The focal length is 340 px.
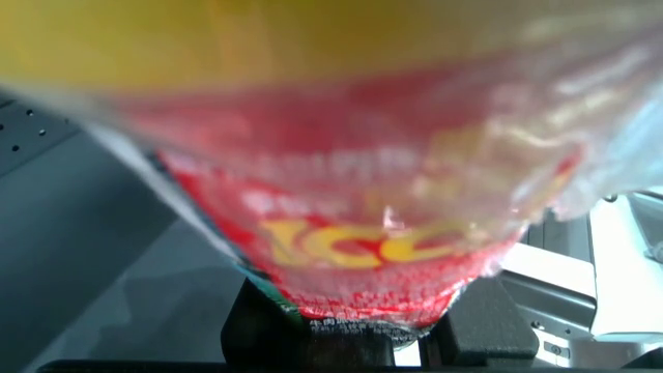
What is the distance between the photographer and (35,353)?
18.6 centimetres

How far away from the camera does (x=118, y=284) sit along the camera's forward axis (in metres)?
0.224

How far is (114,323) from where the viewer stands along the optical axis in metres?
0.206
